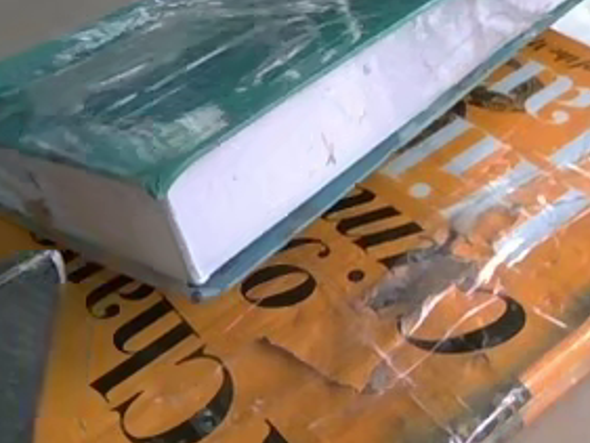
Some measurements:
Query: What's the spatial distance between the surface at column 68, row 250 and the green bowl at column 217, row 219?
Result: not found
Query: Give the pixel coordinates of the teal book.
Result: column 288, row 57
